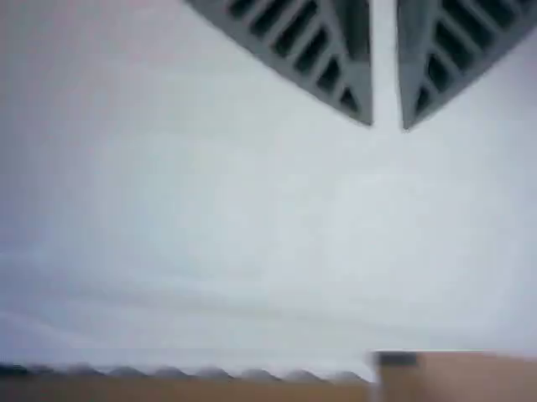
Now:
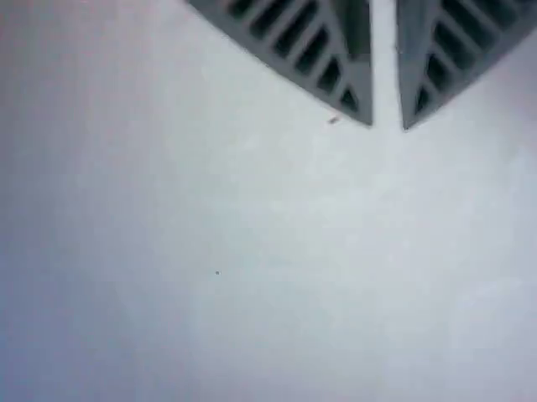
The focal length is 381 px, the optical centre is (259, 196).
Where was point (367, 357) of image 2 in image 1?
out of view
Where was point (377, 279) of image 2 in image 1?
[400, 344]
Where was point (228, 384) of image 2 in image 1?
out of view
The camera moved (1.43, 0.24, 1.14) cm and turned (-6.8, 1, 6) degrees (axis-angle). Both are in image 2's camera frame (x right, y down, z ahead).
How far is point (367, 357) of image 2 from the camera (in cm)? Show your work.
In image 1: out of view, so can't triangulate
Estimated depth ~ 16.6 cm
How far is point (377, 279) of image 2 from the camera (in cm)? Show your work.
In image 1: (400, 344)
Lens distortion: small
With the camera's turn undone = (400, 344) rotated by (6.8, -1, -6) degrees = (399, 279)
Parallax in x = 399 - 377 = 22 px
Pixels from centre = 399 - 259 = 140 px
Depth = (focal length * move right - pixels from centre * move ahead) / parallax = (381 * 1.43 - 140 * 1.14) / 22 = (544.83 - 159.6) / 22 = 385.23 / 22 = 17.5 cm
